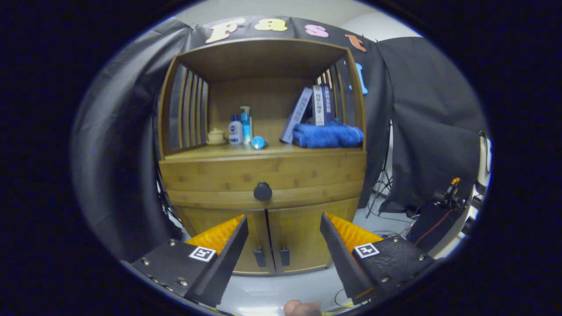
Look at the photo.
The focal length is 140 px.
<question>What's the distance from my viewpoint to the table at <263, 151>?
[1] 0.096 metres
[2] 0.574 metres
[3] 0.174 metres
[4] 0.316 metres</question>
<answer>[4]</answer>
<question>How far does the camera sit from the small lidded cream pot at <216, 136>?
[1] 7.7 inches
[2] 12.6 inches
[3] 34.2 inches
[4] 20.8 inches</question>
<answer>[4]</answer>
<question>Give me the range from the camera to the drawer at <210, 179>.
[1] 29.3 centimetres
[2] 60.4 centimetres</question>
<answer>[1]</answer>
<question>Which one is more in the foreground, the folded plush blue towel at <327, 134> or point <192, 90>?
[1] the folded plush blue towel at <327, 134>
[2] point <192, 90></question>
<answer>[1]</answer>
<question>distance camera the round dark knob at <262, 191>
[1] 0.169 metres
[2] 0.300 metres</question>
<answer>[2]</answer>
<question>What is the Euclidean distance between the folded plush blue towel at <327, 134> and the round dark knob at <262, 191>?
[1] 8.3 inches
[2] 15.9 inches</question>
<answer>[1]</answer>
